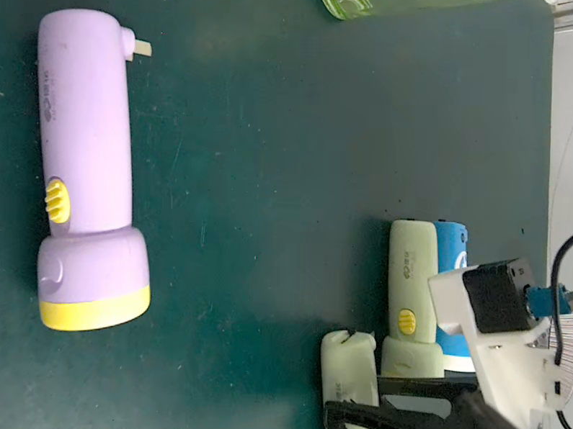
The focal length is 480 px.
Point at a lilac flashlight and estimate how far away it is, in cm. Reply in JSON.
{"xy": [94, 256], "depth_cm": 19.0}
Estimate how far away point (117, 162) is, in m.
0.20
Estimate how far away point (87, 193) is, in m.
0.20
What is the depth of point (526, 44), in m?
0.64
